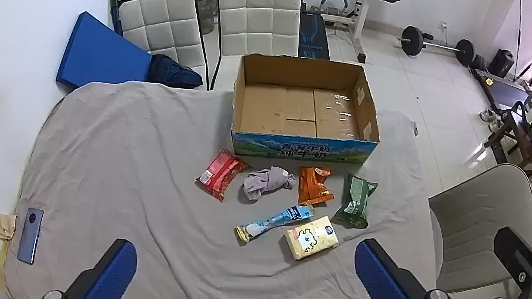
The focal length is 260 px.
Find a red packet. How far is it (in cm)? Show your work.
Pixel: (221, 174)
Opposite edges: (207, 192), (235, 155)
Size in pixels = sqrt((235 - 207)**2 + (192 - 155)**2) = 46 px
True size ~ 13.8 cm
Distance = focal length * true size / size in pixels = 260 * 13.8 / 46 = 78.0 cm
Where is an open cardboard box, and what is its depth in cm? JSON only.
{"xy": [303, 104], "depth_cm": 88.9}
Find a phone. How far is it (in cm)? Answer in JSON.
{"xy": [30, 235], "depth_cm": 62.0}
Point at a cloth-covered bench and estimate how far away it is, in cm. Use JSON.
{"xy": [113, 150], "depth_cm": 80.0}
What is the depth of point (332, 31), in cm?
252.4
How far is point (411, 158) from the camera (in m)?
0.79
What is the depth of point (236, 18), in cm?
135.3
